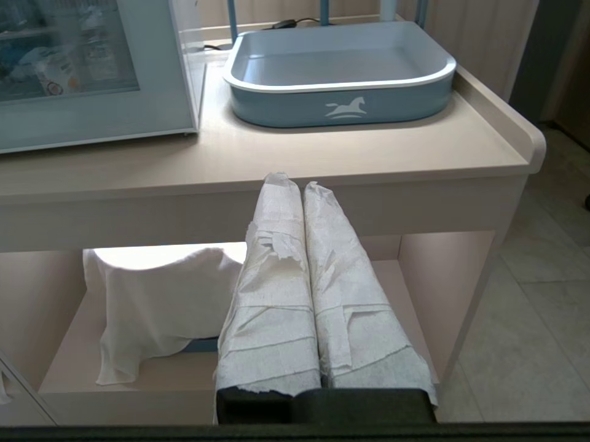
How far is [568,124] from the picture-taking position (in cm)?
232.1

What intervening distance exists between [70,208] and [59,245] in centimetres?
7.6

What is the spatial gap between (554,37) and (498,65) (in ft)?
4.609

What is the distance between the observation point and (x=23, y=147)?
519 millimetres

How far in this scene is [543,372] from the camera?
1270mm

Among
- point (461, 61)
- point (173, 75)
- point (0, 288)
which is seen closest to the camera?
point (173, 75)

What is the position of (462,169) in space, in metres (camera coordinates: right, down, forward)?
(0.189, -0.060, 0.474)

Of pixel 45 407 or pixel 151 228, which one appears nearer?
pixel 151 228

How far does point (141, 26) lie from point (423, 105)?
381mm

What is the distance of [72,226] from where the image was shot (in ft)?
1.646

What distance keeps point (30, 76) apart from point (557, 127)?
8.634 ft

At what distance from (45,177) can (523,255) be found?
164.3 centimetres

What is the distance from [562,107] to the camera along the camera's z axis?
234.5 cm

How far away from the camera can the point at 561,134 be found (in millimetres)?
2207

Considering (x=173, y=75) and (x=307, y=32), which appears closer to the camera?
(x=173, y=75)

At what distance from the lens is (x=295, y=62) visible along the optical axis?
0.785 m

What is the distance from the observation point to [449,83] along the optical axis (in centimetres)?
58.2

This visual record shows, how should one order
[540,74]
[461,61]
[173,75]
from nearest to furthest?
[173,75] → [461,61] → [540,74]

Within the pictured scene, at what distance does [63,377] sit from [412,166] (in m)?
0.812

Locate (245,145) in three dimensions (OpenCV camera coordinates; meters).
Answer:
(-0.070, -0.103, 0.539)

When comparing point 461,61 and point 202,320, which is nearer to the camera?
point 202,320

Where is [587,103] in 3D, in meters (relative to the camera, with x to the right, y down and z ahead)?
(1.498, -0.608, 2.174)

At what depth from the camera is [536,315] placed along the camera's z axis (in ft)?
4.641
